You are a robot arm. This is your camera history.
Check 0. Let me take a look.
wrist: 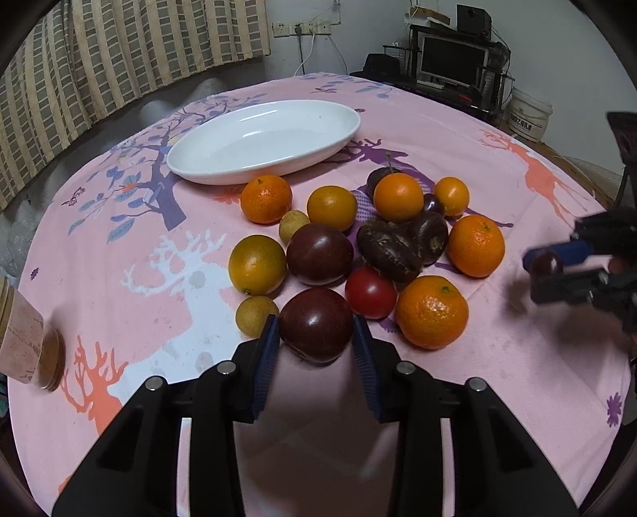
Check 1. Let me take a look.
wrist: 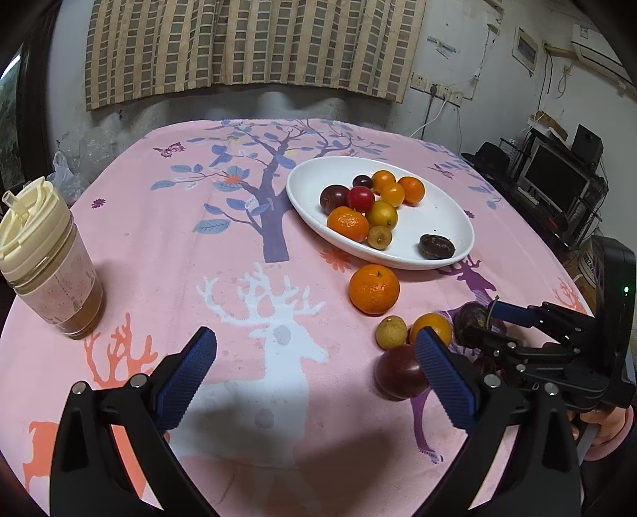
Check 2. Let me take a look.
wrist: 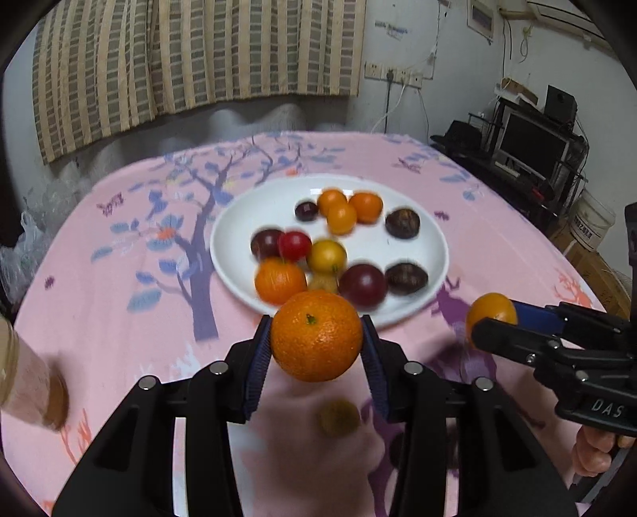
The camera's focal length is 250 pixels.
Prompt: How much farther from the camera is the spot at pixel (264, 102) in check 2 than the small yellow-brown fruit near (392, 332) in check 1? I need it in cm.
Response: 66.3 centimetres

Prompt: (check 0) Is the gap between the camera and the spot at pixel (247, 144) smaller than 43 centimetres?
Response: yes

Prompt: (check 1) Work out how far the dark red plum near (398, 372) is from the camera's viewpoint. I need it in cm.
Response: about 14.0 centimetres

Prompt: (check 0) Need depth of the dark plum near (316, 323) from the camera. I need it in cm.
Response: about 11.0 centimetres

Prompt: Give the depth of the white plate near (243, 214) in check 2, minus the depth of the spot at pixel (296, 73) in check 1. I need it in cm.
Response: -44.7 centimetres

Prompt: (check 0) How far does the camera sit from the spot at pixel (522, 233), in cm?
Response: about 17.6 centimetres

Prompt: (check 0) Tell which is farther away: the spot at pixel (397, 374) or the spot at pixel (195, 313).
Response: the spot at pixel (195, 313)

